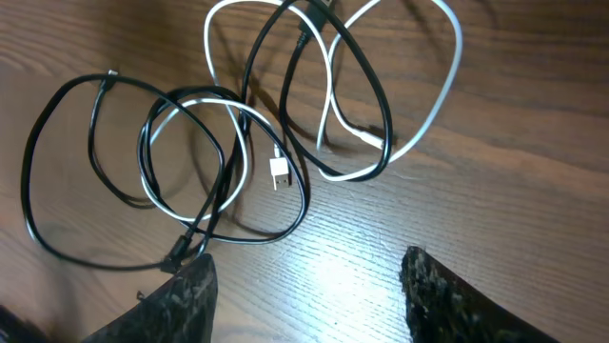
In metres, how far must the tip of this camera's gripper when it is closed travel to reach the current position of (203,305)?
0.03

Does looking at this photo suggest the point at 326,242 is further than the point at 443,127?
Yes

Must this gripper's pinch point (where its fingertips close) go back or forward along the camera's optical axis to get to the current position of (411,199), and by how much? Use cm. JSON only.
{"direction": "forward", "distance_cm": 12.2}

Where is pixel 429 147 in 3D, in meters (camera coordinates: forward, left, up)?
(0.207, -0.086, 0.015)

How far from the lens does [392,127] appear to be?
216 millimetres

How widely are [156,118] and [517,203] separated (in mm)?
311

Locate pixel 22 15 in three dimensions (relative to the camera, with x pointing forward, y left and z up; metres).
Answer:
(0.380, 0.346, 0.191)

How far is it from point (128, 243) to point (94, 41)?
0.23 m

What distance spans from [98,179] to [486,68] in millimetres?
396

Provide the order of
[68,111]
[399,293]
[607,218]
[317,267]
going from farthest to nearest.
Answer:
1. [68,111]
2. [317,267]
3. [399,293]
4. [607,218]

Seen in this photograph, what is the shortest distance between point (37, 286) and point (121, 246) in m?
0.21

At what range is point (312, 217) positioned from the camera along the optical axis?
25.0 cm

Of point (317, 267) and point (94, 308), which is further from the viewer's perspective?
point (94, 308)

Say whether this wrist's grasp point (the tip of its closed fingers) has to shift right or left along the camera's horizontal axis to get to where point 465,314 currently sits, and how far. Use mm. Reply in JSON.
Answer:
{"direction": "right", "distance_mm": 34}

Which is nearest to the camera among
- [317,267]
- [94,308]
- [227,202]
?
[317,267]

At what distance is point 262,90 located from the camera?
0.835 ft

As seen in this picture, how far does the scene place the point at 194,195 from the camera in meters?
0.30

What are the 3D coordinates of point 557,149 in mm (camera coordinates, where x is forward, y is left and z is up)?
(179, -150, 12)

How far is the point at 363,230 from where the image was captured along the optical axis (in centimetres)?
23.3

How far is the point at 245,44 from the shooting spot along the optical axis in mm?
256

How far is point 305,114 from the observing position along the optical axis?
0.793ft

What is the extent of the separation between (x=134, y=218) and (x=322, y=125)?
0.24m

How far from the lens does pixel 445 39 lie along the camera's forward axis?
196 millimetres

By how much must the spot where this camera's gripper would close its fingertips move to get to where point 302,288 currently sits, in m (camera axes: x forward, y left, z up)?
(0.167, -0.001, -0.065)

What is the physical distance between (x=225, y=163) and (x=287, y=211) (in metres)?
0.07

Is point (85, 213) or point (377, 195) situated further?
point (85, 213)

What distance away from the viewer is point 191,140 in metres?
0.29
